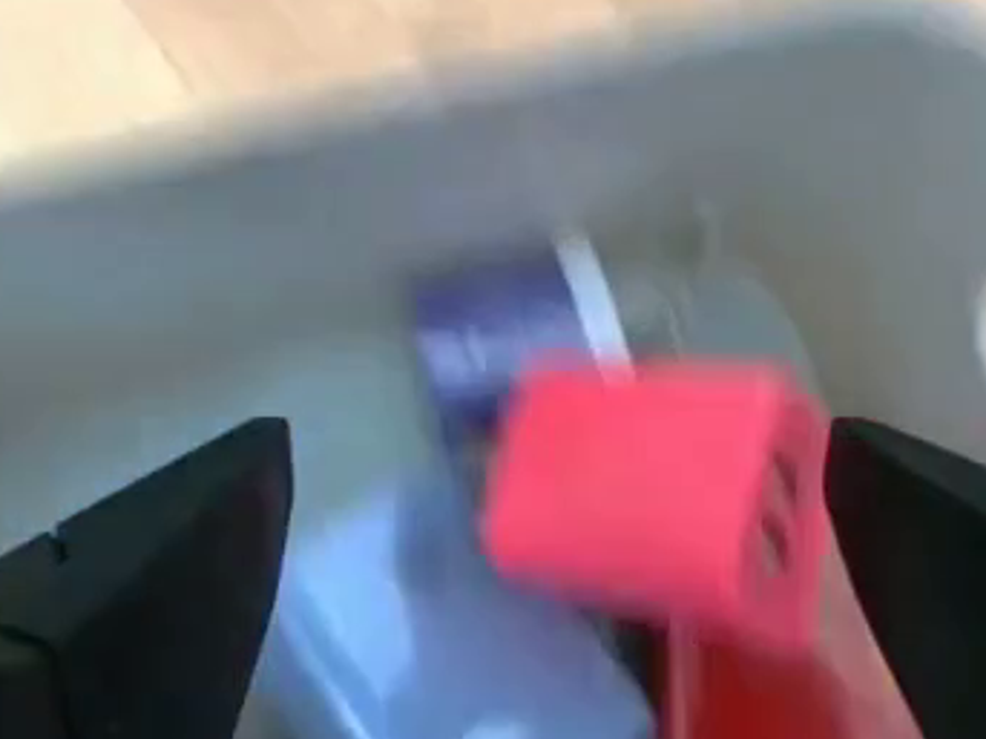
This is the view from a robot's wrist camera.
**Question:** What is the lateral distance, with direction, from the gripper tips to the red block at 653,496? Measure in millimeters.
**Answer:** 13mm right

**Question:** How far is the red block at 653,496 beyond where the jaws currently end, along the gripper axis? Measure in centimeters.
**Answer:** 0.8cm

